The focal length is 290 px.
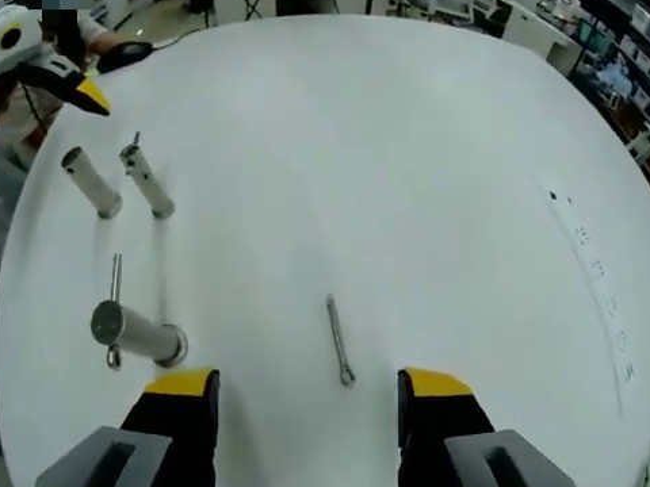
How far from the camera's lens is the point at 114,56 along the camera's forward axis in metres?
0.299

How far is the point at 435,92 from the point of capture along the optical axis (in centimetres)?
29.7

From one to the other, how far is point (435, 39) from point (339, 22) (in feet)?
0.591

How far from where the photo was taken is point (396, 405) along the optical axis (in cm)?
14.1

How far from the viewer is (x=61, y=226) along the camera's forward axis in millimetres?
175

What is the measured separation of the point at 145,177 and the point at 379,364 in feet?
0.594

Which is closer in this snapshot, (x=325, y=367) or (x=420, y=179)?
(x=325, y=367)

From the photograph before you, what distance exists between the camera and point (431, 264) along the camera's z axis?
0.186 m

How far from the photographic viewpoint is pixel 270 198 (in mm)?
201

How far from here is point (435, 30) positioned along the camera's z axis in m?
0.443

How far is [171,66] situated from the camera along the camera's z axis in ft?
0.991

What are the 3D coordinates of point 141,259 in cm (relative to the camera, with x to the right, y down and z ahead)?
(-12.6, 1.1, 17.0)

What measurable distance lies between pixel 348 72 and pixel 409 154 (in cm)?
14.9

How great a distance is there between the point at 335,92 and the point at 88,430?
0.366 metres

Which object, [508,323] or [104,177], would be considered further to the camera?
[104,177]

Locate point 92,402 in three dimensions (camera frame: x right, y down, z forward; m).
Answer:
(-0.147, 0.104, 0.118)

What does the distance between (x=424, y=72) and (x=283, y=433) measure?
1.364 ft

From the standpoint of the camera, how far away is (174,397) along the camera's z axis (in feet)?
0.249

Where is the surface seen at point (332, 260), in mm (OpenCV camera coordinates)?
(5, 11, 182)

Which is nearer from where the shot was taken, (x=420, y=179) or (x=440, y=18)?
(x=420, y=179)

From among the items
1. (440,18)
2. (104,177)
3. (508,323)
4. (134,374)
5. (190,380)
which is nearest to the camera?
(190,380)

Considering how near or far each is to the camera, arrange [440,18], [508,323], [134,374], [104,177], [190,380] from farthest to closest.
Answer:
[440,18] > [104,177] > [508,323] > [134,374] > [190,380]

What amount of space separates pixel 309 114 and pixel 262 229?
132 mm
